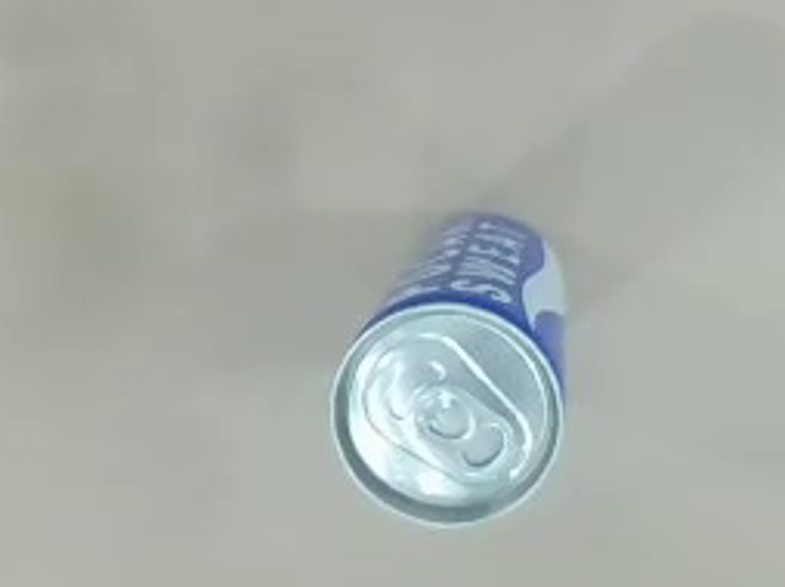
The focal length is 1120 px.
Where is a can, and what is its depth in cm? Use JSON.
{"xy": [452, 378], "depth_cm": 24.2}
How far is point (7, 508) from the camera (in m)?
0.409
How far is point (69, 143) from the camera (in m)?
0.368
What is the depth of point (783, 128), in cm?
34.4
